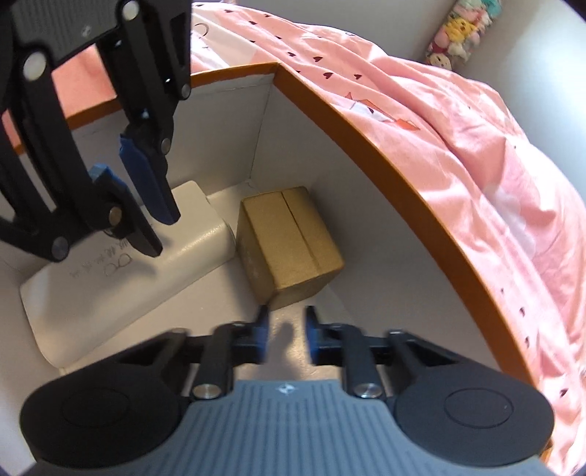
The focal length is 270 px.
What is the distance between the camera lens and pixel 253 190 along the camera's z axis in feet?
0.74

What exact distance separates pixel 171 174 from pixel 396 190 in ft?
0.47

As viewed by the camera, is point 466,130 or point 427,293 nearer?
point 427,293

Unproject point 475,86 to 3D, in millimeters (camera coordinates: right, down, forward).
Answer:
(557, -478, 572)

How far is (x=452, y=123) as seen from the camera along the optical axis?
361 mm

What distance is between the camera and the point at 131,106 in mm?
89

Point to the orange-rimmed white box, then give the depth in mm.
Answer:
(378, 226), 136 mm

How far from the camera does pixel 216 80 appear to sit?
12.7 centimetres

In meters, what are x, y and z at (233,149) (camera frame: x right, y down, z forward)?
(-0.040, -0.070, 0.187)

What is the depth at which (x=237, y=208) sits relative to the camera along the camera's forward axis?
0.21 m

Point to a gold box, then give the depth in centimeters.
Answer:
(289, 238), 14.2 centimeters

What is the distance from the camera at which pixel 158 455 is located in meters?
0.03

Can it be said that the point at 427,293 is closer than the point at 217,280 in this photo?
Yes

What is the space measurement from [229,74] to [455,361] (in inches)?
6.50

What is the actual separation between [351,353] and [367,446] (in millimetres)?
38

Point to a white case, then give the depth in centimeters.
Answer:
[121,264], 15.0 centimeters

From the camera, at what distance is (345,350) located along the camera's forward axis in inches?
3.06

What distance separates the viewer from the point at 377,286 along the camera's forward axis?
15.8 centimetres

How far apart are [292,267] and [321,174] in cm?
5.8

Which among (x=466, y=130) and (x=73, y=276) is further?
(x=466, y=130)
